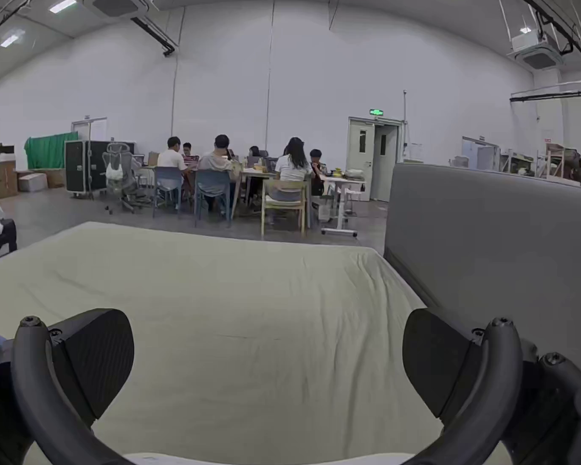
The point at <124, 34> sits 171.7 in from the camera.
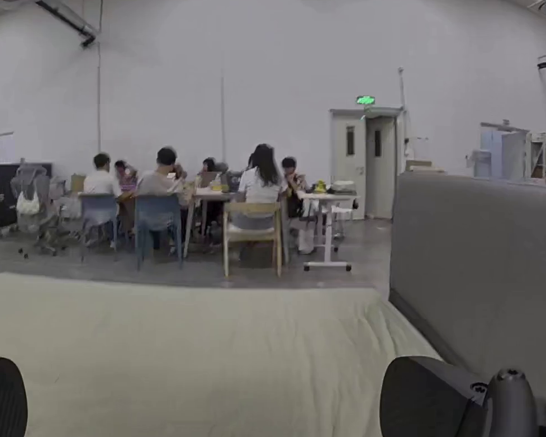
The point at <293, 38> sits 222.6 in from the camera.
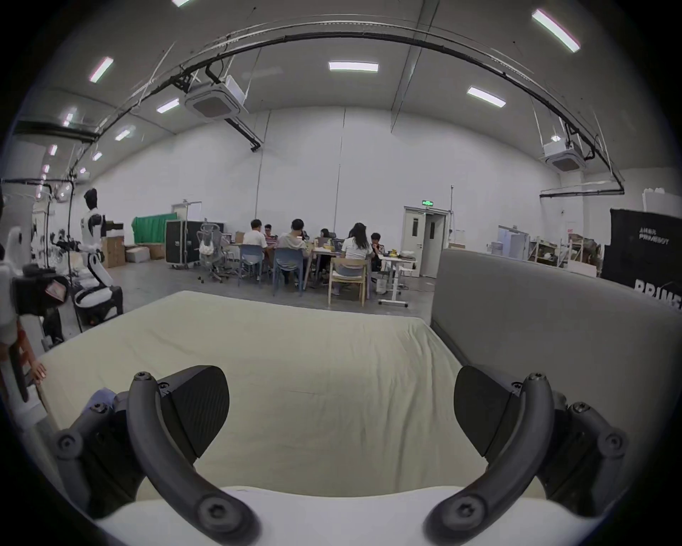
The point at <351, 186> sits 224.4 in from the camera.
